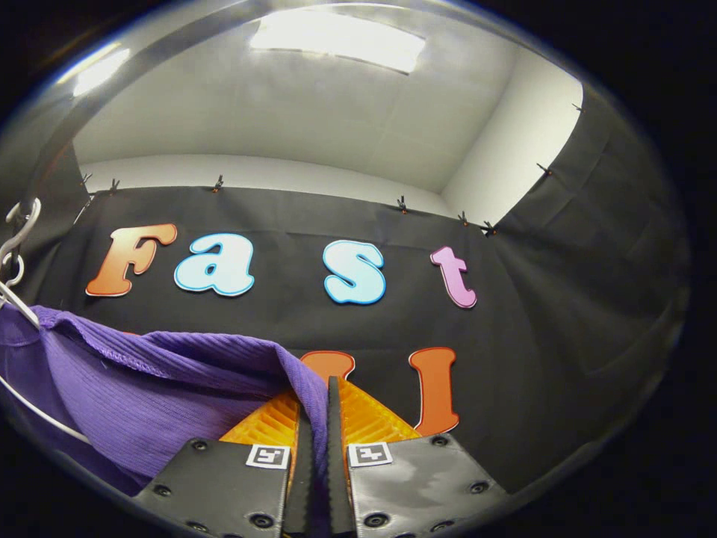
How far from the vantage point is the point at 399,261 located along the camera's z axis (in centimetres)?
83.7

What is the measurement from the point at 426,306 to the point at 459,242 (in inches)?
18.83

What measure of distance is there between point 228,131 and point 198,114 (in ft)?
1.132

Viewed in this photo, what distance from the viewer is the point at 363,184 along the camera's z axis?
1845 millimetres

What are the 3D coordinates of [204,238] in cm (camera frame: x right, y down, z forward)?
(-48.2, -11.4, 63.8)

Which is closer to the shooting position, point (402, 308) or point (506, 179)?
point (402, 308)

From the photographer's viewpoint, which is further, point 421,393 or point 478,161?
point 478,161

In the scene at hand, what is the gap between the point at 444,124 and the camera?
170.5 centimetres

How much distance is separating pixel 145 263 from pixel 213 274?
0.800ft

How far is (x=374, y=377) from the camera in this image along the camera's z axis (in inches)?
21.73

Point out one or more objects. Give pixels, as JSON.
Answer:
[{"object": "white hanger", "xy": [4, 295]}]

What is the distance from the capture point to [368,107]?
4.965ft

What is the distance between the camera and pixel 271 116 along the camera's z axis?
142.3 centimetres

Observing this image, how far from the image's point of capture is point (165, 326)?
438mm

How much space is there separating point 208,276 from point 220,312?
0.427ft

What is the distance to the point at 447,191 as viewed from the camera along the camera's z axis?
7.301 feet

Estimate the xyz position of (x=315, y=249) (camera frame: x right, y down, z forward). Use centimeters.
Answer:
(-13.6, -6.9, 75.1)

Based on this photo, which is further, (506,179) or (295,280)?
(506,179)
